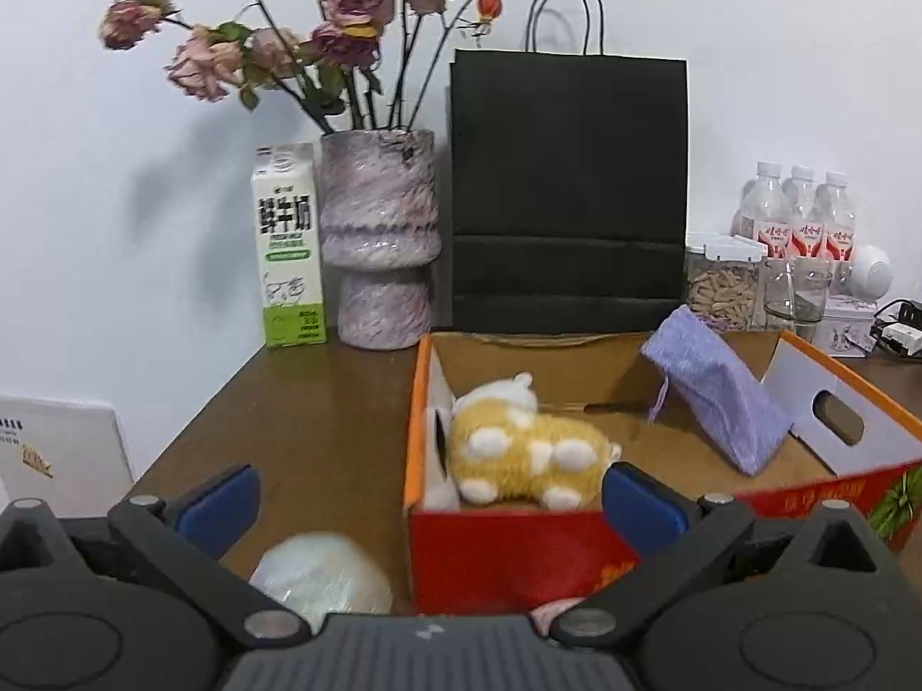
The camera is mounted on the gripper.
Question: How long is the milk carton physically in inches? Leave out the unit.
Answer: 9.2

Question: Do you think the milk carton or the plush toy is closer to the camera?
Answer: plush toy

